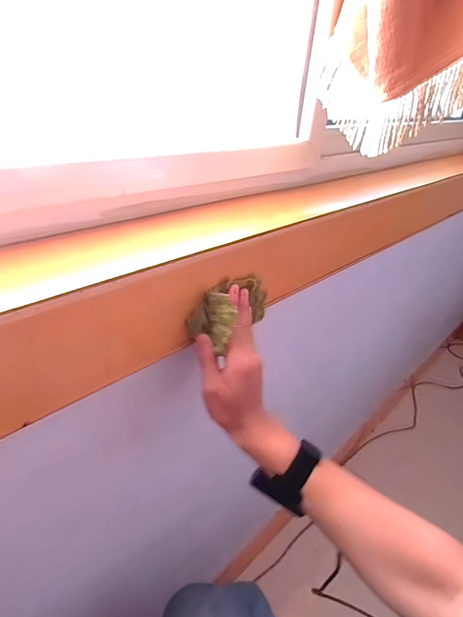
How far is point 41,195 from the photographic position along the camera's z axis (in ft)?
1.922

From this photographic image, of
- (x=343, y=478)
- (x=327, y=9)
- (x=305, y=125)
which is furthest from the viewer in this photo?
(x=305, y=125)

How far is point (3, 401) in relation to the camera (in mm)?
283

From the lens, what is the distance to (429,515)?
4.679 feet

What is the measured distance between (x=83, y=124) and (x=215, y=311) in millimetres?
419

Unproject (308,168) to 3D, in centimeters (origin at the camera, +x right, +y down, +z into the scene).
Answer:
(12.5, -22.8, 59.8)

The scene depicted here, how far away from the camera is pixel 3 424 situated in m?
0.290

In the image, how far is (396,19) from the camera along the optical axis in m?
0.364

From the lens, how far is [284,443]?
0.394m

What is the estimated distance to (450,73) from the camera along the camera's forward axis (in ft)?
1.296

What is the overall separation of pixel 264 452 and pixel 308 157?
446mm

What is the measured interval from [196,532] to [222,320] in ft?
2.073

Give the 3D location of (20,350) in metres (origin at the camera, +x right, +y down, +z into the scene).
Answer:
(-0.158, 0.031, 0.276)

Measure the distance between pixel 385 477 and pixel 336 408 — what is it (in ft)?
1.039

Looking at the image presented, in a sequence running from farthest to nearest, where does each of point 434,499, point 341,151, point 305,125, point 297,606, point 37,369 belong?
1. point 434,499
2. point 297,606
3. point 341,151
4. point 305,125
5. point 37,369

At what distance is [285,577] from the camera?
3.214 ft

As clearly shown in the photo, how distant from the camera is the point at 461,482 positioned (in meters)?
1.376

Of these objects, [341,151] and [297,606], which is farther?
[297,606]

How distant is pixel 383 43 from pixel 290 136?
208mm

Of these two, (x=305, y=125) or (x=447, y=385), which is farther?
(x=447, y=385)

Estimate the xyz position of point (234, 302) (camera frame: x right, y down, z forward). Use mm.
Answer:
(3, -7, 407)

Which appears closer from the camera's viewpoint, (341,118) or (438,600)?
(438,600)

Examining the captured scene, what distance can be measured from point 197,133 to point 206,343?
15.28 inches
